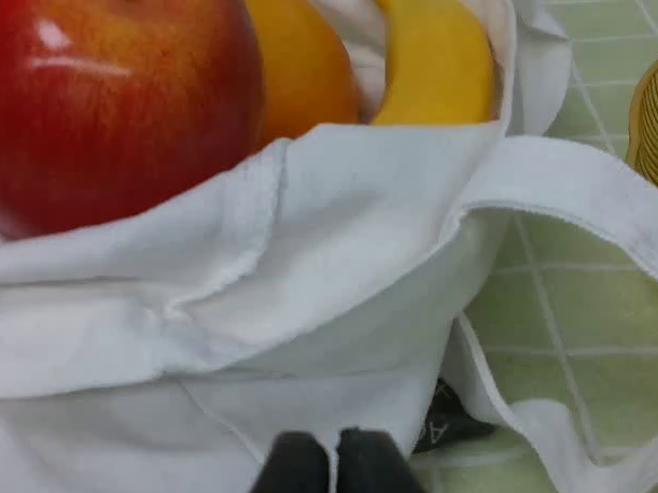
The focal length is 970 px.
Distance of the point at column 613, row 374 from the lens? 32 centimetres
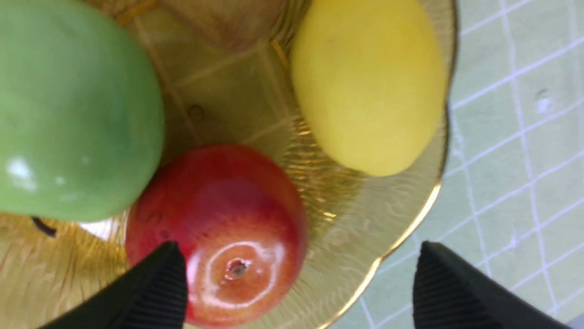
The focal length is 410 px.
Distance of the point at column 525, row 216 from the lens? 30 centimetres
